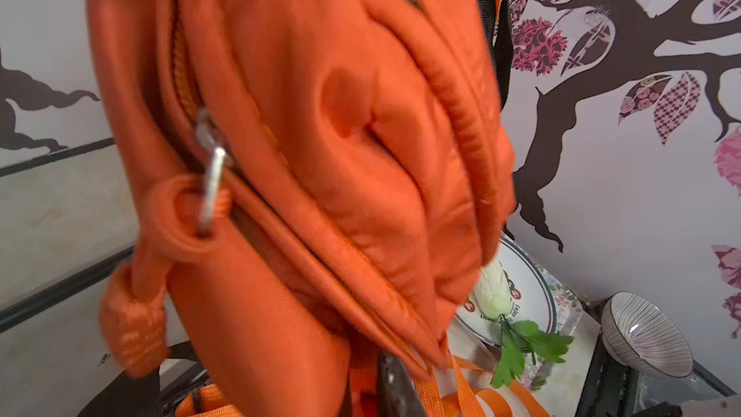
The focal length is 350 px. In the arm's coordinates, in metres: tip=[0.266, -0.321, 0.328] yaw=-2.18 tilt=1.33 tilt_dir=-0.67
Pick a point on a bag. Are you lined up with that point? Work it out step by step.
Bag: at (292, 68)
Going straight down, the gripper lands at: (336, 382)
Error right in the picture: about -0.025 m
Error up in the picture: about 0.022 m
Picture right, in the arm's axes = (cos(yaw), sin(yaw)) = (cos(-2.18), sin(-2.18)) = (-0.572, -0.820)
Picture up, in the arm's axes = (-sin(yaw), cos(yaw)) = (0.820, -0.572)
Move = error right * picture right + error up * picture up = -0.025 * (-0.572, -0.820) + 0.022 * (0.820, -0.572) = (0.032, 0.008) m
New position = tip + move = (0.266, -0.321) + (0.032, 0.008) = (0.298, -0.313) m
Length of the move = sqrt(0.032^2 + 0.008^2) = 0.033 m
Lined up (within 0.02 m)? 0.033 >= 0.02, so no
